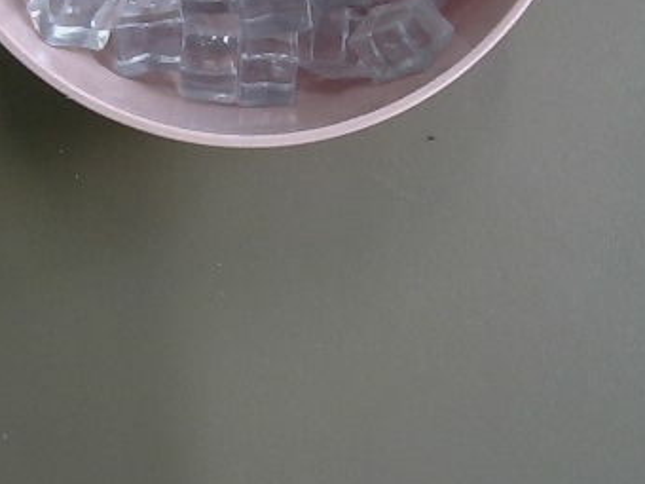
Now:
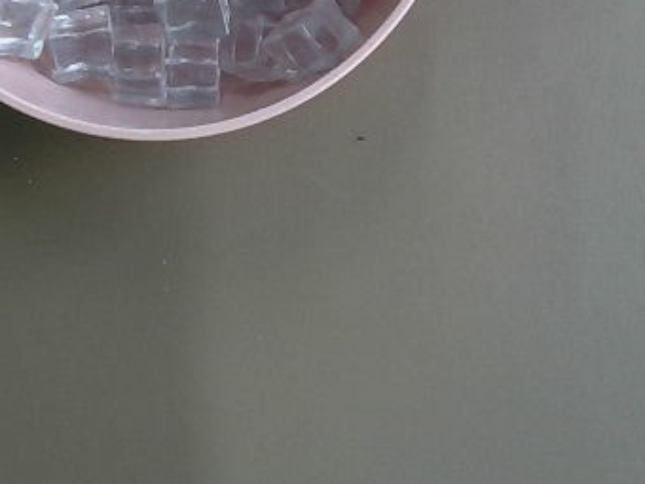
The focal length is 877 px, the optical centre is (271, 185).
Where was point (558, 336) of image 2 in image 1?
[631, 352]
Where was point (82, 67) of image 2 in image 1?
[148, 59]
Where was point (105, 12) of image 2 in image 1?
[176, 0]
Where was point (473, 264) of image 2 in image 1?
[545, 275]
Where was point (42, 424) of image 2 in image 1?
[86, 433]
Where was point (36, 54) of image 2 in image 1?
[101, 44]
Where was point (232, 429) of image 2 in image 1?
[287, 443]
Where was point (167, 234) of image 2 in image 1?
[223, 236]
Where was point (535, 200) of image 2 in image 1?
[613, 209]
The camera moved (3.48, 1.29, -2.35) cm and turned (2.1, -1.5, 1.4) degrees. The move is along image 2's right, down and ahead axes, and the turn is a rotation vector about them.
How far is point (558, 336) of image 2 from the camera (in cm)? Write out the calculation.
Match in image 1: (631, 352)
Lens distortion: small
Corrected for the turn = (631, 352) rotated by (-2.1, 1.5, -1.4) degrees = (665, 378)
Parallax in x = 665 − 558 = 107 px
Pixels from centre = 665 − 271 = 394 px
Depth = (focal length × move right − pixels from centre × move ahead) / parallax = (877 × 3.48 − 394 × (-2.35)) / 107 = (3051.96 − (-925.9)) / 107 = 3977.86 / 107 = 37.2 cm
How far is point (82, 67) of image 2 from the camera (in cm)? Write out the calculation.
Match in image 1: (148, 59)
Lens distortion: small
Corrected for the turn = (148, 59) rotated by (-2.1, 1.5, -1.4) degrees = (169, 95)
Parallax in x = 169 − 82 = 87 px
Pixels from centre = 169 − 271 = -102 px
Depth = (focal length × move right − pixels from centre × move ahead) / parallax = (877 × 3.48 − (-102) × (-2.35)) / 87 = (3051.96 − 239.7) / 87 = 2812.26 / 87 = 32.3 cm
